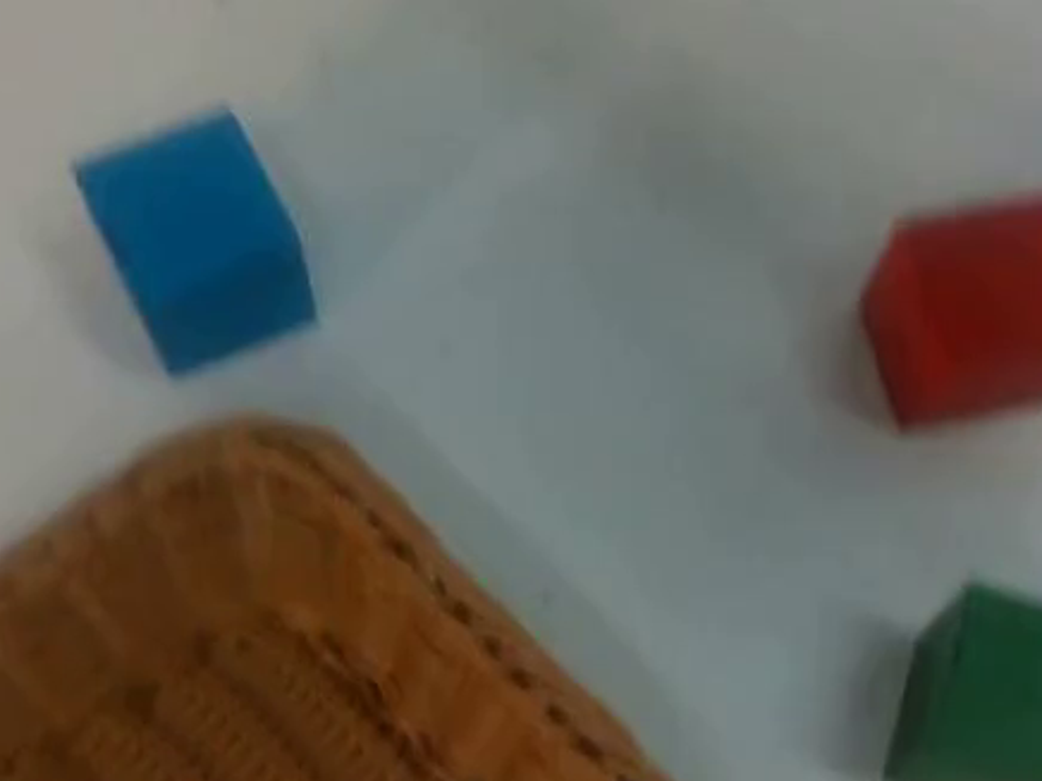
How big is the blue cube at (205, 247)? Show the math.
Actual size: about 6.3 cm
Edge pixels: (153, 137), (252, 344)
Size in pixels = sqrt((252 - 153)^2 + (344 - 137)^2) = 229 px
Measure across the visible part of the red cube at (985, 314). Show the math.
Actual size: about 5.8 cm
Edge pixels: (966, 209), (1003, 406)
Size in pixels = sqrt((1003 - 966)^2 + (406 - 209)^2) = 200 px
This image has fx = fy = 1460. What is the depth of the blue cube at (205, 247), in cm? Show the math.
Distance = focal length * actual size / size in pixels = 1460 * 6.3 / 229 = 40.2 cm
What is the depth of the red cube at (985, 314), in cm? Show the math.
Distance = focal length * actual size / size in pixels = 1460 * 5.8 / 200 = 42.3 cm
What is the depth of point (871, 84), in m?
0.49
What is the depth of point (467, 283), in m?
0.46
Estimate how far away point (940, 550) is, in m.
0.43
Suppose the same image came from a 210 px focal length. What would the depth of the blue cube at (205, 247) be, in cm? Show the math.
Distance = focal length * actual size / size in pixels = 210 * 6.3 / 229 = 5.8 cm
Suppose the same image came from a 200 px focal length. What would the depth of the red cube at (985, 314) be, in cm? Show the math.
Distance = focal length * actual size / size in pixels = 200 * 5.8 / 200 = 5.8 cm
